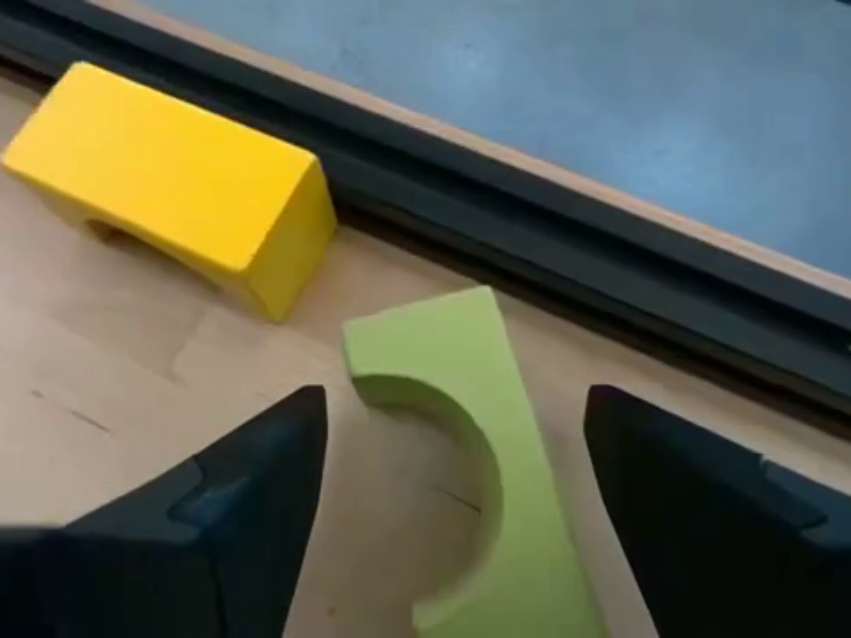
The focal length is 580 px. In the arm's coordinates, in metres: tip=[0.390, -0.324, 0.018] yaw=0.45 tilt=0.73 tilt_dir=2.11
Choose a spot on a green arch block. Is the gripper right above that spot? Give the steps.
Green arch block: pixel (435, 357)
Going straight down, the gripper lands at: (460, 411)
Error right in the image ≈ -0.004 m
Error up in the image ≈ 0.008 m
Image right, in the arm's axes = (cos(yaw), sin(yaw)) = (cos(0.45), sin(0.45)) = (0.900, 0.435)
Image up, in the arm's axes = (-sin(yaw), cos(yaw)) = (-0.435, 0.900)
Move = error right × image right + error up × image up = -0.004 × (0.900, 0.435) + 0.008 × (-0.435, 0.900) = (-0.007, 0.005) m
New position = tip + move = (0.390, -0.324) + (-0.007, 0.005) = (0.383, -0.319) m
Distance to move = √((-0.007)² + 0.005²) = 0.009 m
Lined up (within 0.02 m)? 0.009 < 0.02, so yes
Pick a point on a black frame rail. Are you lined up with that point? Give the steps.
Black frame rail: pixel (550, 250)
Going straight down, the gripper lands at: (460, 411)
Error right in the image ≈ 0.020 m
Error up in the image ≈ 0.032 m
Image right, in the arm's axes = (cos(yaw), sin(yaw)) = (cos(0.45), sin(0.45)) = (0.900, 0.435)
Image up, in the arm's axes = (-sin(yaw), cos(yaw)) = (-0.435, 0.900)
Move = error right × image right + error up × image up = 0.020 × (0.900, 0.435) + 0.032 × (-0.435, 0.900) = (0.004, 0.038) m
New position = tip + move = (0.390, -0.324) + (0.004, 0.038) = (0.394, -0.286) m
Distance to move = √(0.004² + 0.038²) = 0.038 m
Lined up (within 0.02 m)? 0.038 ≥ 0.02, so no
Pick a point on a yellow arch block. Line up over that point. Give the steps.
Yellow arch block: pixel (179, 185)
Going straight down, the gripper lands at: (460, 411)
Error right in the image ≈ -0.054 m
Error up in the image ≈ 0.043 m
Image right, in the arm's axes = (cos(yaw), sin(yaw)) = (cos(0.45), sin(0.45)) = (0.900, 0.435)
Image up, in the arm's axes = (-sin(yaw), cos(yaw)) = (-0.435, 0.900)
Move = error right × image right + error up × image up = -0.054 × (0.900, 0.435) + 0.043 × (-0.435, 0.900) = (-0.067, 0.015) m
New position = tip + move = (0.390, -0.324) + (-0.067, 0.015) = (0.323, -0.309) m
Distance to move = √((-0.067)² + 0.015²) = 0.069 m
Lined up before the move (within 0.02 m)? 0.069 ≥ 0.02, so no
